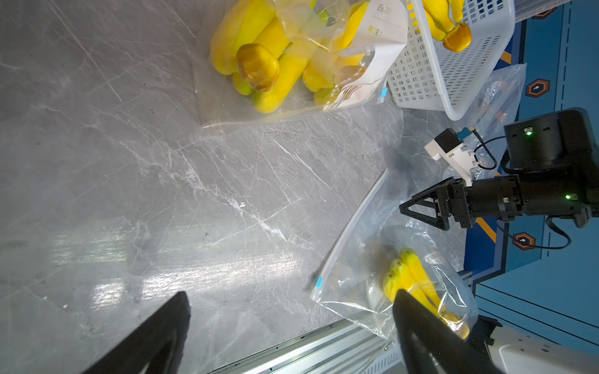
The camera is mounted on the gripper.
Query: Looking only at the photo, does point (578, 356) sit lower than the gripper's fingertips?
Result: Yes.
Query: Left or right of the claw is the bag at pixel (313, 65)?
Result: Right.
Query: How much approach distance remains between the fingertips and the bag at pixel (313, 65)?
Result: 17.3 cm.
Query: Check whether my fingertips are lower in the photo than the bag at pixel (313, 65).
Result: Yes.
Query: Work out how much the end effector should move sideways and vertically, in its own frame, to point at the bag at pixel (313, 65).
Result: 2.0 cm right, 9.2 cm up.
